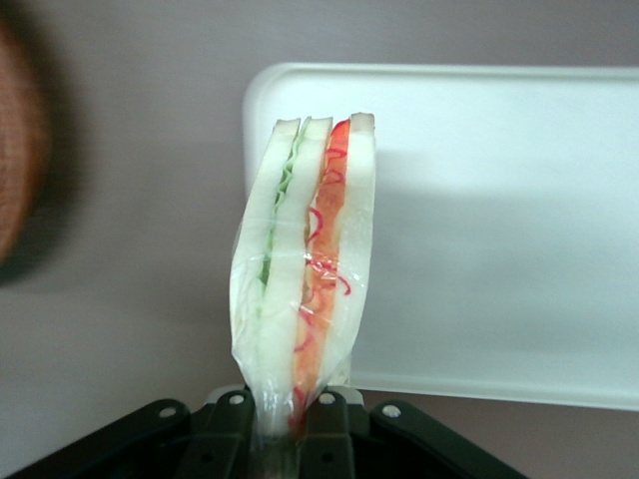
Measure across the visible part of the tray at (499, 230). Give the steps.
Physical size ≈ 27.4 cm
Edges: (438, 395), (443, 66)
Size in the image = √((443 - 438)² + (395 - 66)²) = 329 px
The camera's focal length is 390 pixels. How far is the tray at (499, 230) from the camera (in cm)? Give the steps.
Depth = focal length · physical size / size in the image = 390 · 27.4 / 329 = 32.5 cm
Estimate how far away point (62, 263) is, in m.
0.34
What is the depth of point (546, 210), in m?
0.29
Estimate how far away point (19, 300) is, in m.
0.36
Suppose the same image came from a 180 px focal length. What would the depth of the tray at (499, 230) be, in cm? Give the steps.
Depth = focal length · physical size / size in the image = 180 · 27.4 / 329 = 15.0 cm
